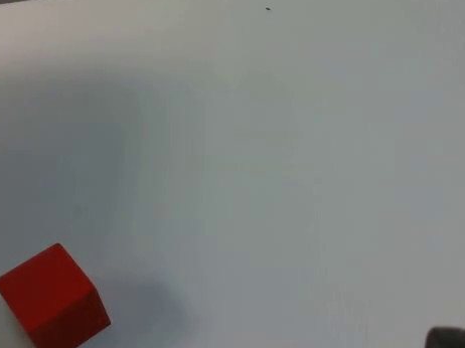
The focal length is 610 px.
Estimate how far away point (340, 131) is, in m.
0.548
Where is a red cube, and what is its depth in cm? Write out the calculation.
Pixel: (48, 293)
Endpoints: (27, 260), (81, 342)
Size in the image = √((81 − 27)² + (342 − 260)²) = 98 px
Actual size ≈ 6.7 cm
Distance = focal length × actual size / size in the image = 610 × 6.7 / 98 = 41.7 cm
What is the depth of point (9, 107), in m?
0.596
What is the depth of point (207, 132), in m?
0.558
